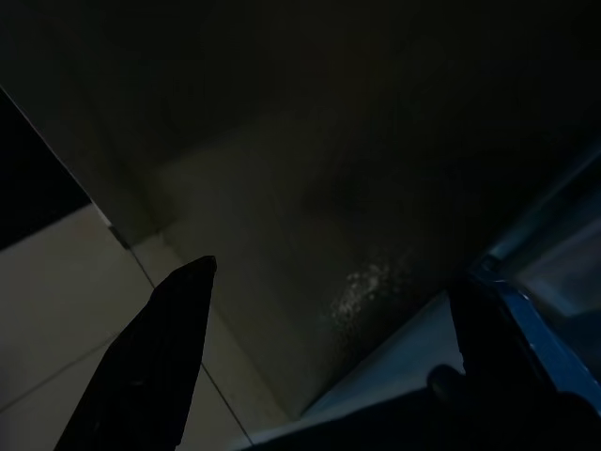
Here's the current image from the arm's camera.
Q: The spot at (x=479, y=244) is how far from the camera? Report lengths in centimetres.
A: 8.2 cm.
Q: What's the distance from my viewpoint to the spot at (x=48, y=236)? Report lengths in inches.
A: 36.5 in.
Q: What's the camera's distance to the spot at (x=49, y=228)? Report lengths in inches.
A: 37.0 in.
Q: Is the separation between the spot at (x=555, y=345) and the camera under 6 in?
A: Yes.
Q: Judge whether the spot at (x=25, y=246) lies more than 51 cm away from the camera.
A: Yes.
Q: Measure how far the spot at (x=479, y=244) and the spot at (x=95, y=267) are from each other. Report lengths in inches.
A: 38.4 in.
